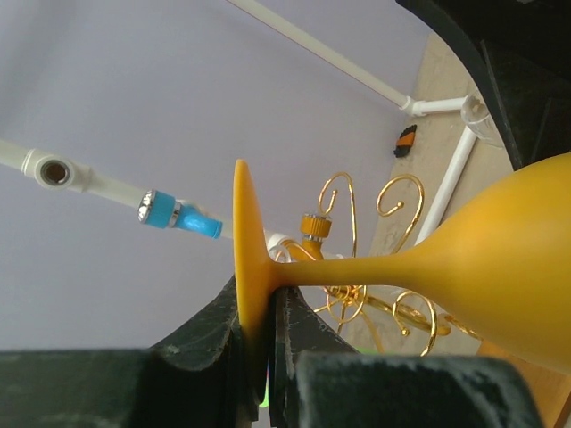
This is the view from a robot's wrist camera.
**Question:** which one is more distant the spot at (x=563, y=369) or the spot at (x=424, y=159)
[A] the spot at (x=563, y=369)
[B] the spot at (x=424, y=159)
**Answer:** B

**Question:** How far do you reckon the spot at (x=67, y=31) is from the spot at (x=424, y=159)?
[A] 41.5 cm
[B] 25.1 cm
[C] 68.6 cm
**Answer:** C

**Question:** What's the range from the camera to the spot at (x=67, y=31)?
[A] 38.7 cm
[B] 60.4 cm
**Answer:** B

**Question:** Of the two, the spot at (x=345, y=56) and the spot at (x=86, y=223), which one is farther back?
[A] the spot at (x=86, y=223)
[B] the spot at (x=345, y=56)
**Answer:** B

